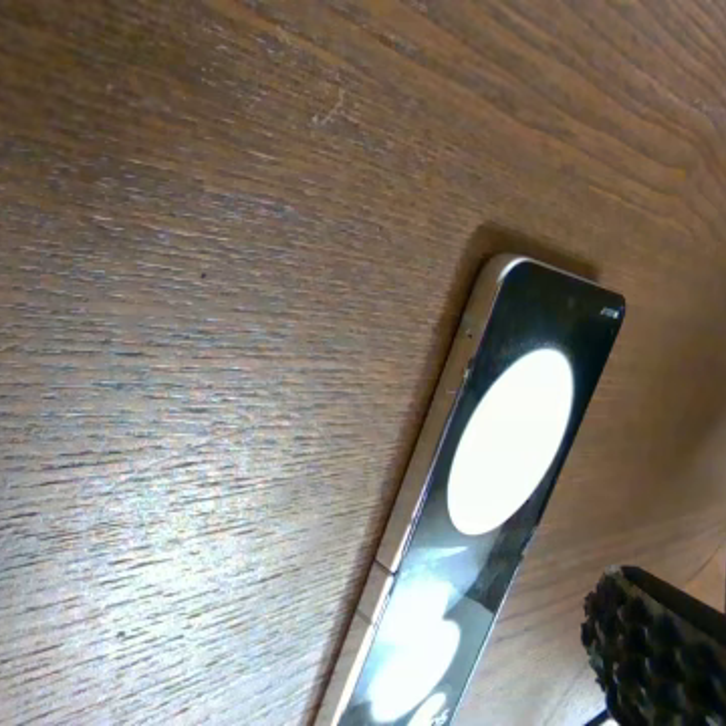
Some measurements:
aim check on the phone, tolerance 26 mm
(Y/N) -> N
How far in the gripper's pointing direction does the phone lie beyond the fingertips? -> 81 mm
